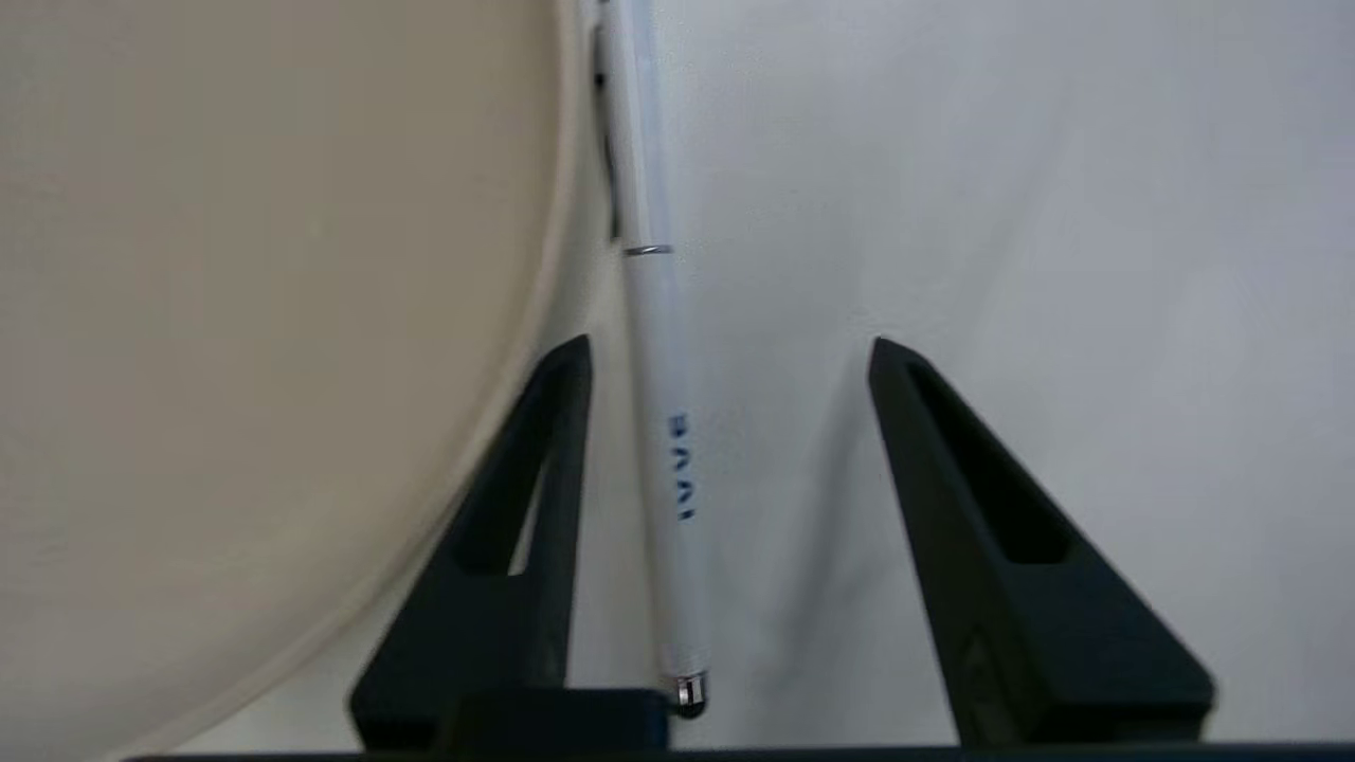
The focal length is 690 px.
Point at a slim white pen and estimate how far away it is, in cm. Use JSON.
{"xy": [689, 596], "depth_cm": 13.7}
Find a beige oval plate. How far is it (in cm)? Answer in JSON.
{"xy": [289, 162], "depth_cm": 11.5}
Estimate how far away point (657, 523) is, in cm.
13.5
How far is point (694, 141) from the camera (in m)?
0.130
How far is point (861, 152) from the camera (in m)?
0.135
